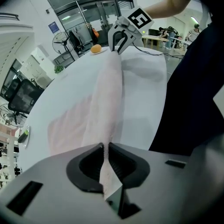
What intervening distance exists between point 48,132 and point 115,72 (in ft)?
1.039

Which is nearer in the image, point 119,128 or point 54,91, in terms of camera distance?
point 119,128

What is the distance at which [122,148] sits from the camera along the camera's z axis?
0.089m

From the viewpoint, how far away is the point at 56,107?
22.2 cm

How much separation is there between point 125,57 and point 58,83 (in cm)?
42.1

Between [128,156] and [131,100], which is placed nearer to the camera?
[128,156]

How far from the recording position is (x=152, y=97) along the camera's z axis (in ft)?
0.548

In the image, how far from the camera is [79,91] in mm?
230

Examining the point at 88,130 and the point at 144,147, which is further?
the point at 88,130

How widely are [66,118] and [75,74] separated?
0.273 meters

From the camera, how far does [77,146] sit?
0.468ft

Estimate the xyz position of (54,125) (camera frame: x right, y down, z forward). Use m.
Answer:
(-0.208, 0.050, 0.184)

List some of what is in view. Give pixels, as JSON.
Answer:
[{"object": "towel", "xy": [105, 96]}]

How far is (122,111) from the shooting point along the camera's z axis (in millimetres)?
165

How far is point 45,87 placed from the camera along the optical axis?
78.65 inches

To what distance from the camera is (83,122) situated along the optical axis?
0.168 metres

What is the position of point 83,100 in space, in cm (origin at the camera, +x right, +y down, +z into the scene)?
(-9.3, -3.9, 20.4)

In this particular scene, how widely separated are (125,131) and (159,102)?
119 millimetres
